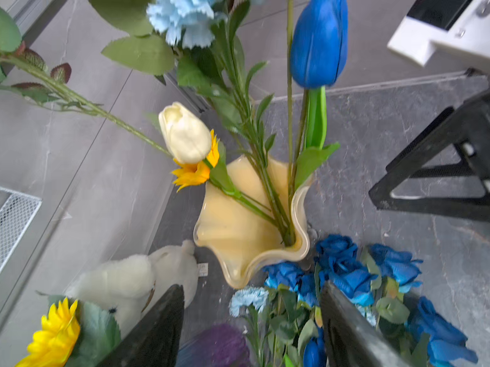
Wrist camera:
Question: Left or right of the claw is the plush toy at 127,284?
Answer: Left.

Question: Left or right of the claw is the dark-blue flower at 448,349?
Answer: Right.

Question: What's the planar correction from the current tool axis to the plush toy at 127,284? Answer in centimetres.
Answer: Left by 19.4 centimetres; down by 19.9 centimetres.

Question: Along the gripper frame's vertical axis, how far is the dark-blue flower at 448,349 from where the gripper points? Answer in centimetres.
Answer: Down by 18.9 centimetres.

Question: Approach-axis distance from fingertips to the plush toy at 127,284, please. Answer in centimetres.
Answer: 16.2 centimetres.

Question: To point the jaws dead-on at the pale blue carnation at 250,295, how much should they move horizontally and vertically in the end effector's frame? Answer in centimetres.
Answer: Left by 0.1 centimetres; down by 24.2 centimetres.

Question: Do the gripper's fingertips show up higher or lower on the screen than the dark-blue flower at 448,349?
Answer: Higher.

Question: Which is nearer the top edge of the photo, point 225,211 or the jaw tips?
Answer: Point 225,211.

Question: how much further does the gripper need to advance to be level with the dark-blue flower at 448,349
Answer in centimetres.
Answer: 7.2 centimetres.

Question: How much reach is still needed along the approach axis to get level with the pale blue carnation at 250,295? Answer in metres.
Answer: 0.175 metres.

